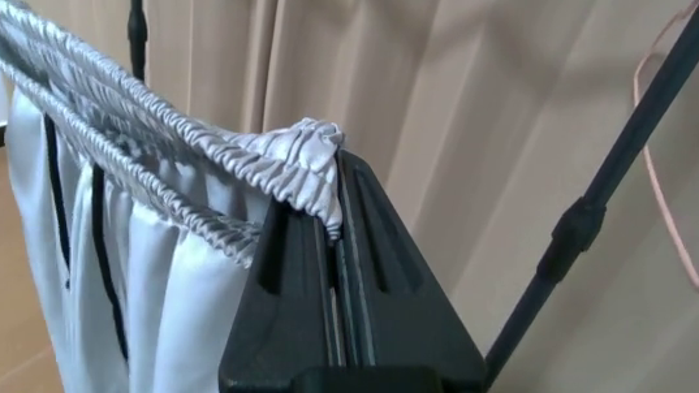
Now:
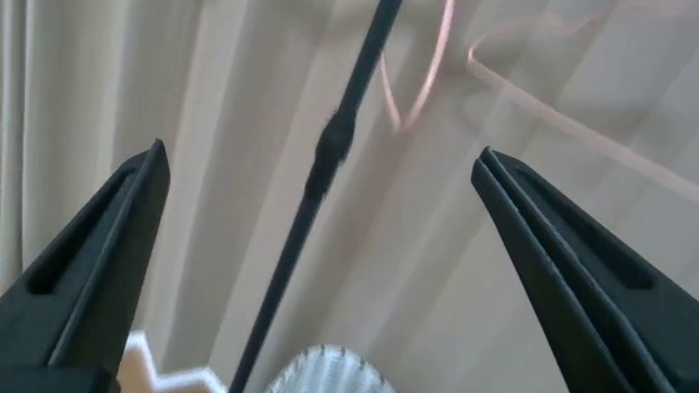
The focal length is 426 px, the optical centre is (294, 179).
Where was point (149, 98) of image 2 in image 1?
[362, 150]
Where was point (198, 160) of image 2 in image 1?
[406, 210]
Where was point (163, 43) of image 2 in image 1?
[378, 102]
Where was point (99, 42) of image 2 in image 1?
[322, 102]
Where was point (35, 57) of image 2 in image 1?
[270, 116]
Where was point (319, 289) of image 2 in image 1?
[528, 352]
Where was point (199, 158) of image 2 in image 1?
[407, 208]
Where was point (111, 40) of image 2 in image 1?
[333, 102]
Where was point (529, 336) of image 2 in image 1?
out of view
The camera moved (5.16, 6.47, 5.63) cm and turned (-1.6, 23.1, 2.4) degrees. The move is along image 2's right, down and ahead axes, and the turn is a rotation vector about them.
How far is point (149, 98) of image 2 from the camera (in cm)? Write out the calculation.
In image 1: (362, 150)
Lens distortion: small
Corrected for the turn = (362, 150) rotated by (1.6, -23.1, -2.4) degrees = (186, 138)
Shift in y = 138 - 98 = 40 px
Pixels from centre = 138 - 179 = -41 px
Depth = (focal length × move down - pixels from centre × move ahead) / shift = (426 × 6.47 - (-41) × 5.63) / 40 = (2756.22 - (-230.83)) / 40 = 2987.05 / 40 = 74.7 cm
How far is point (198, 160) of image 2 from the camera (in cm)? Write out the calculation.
In image 1: (406, 210)
Lens distortion: small
Corrected for the turn = (406, 210) rotated by (1.6, -23.1, -2.4) degrees = (232, 196)
Shift in y = 196 - 160 = 36 px
Pixels from centre = 196 - 179 = 17 px
Depth = (focal length × move down - pixels from centre × move ahead) / shift = (426 × 6.47 - 17 × 5.63) / 36 = (2756.22 - 95.71) / 36 = 2660.51 / 36 = 73.9 cm
